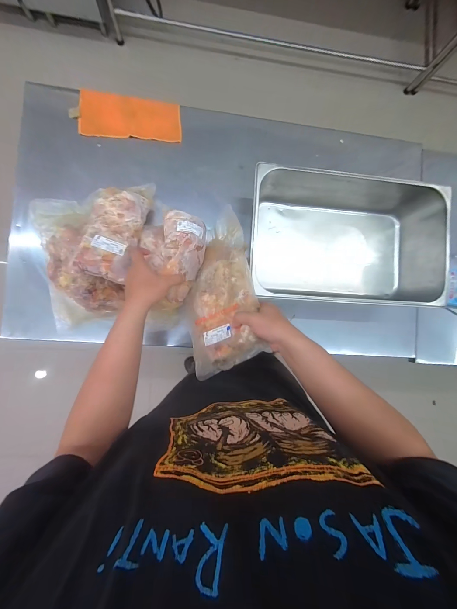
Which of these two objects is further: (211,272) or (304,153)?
(304,153)

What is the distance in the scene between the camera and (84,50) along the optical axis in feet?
5.350

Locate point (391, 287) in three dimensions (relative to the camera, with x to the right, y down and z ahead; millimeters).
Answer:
(508, -54, 790)

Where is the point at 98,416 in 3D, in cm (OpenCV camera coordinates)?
(-21.4, 18.5, 41.7)

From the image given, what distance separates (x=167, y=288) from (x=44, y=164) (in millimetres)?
512

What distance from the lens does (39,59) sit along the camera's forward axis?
1.631 metres

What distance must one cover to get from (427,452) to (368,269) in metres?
0.584

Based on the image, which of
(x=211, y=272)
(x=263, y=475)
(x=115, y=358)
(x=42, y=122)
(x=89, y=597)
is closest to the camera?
(x=89, y=597)

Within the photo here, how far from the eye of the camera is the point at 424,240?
724 millimetres

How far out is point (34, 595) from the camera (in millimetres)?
180

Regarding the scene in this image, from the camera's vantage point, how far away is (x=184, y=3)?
1782mm

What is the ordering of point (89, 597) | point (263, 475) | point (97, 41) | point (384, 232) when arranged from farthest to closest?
point (97, 41) → point (384, 232) → point (263, 475) → point (89, 597)

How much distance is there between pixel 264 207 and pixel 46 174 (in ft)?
1.968

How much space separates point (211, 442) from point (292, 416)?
12.4 cm

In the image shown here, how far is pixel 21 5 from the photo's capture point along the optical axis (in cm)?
134.7

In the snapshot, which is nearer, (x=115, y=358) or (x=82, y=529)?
(x=82, y=529)

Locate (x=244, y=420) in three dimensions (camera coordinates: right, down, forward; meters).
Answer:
(0.022, 0.163, 0.357)

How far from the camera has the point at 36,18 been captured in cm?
146.2

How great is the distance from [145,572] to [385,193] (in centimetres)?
89.7

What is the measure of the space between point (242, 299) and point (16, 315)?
60.7cm

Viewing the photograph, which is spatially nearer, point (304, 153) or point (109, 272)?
point (109, 272)

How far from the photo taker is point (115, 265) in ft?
1.881

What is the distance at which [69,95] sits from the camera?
2.265ft
